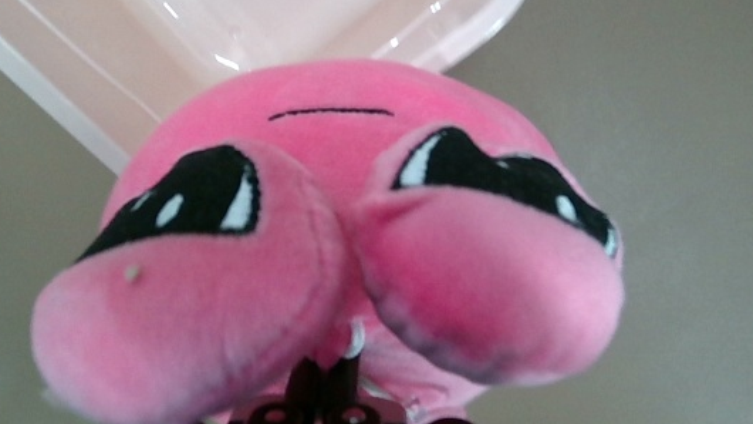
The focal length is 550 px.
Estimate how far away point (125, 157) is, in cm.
27.0
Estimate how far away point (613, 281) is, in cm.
12.9
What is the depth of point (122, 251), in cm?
12.2
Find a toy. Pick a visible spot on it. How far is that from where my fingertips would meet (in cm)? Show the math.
Where the fingertips would meet: at (332, 376), depth: about 16.4 cm
Toy: at (331, 209), depth: about 14.5 cm
Ahead = object depth - fingertip depth = 14.5 - 16.4 = -1.9 cm
Right of the fingertips: about 0.1 cm
Down from the fingertips: about -5.1 cm
Straight-line distance = sqrt(ahead^2 + right^2 + down^2) = sqrt((-1.9)^2 + 0.1^2 + (-5.1)^2) = 5.4 cm
